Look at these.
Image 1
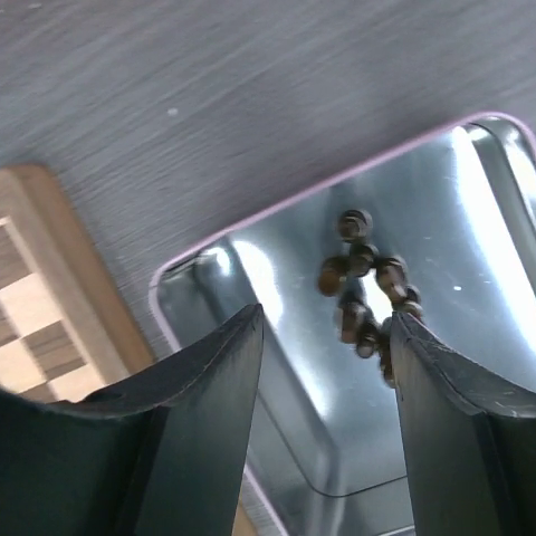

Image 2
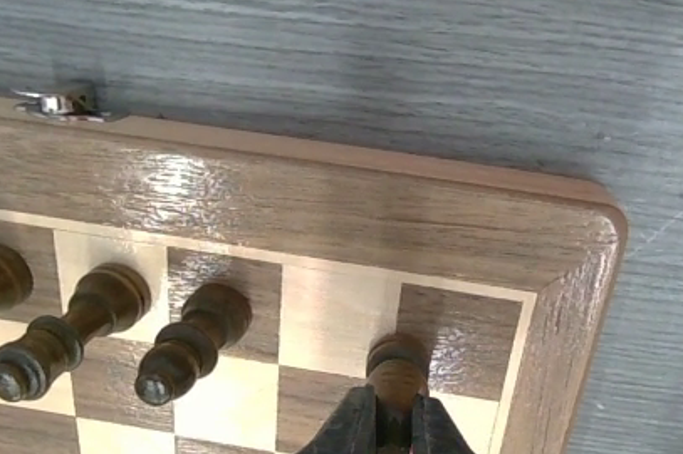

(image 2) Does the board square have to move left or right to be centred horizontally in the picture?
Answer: left
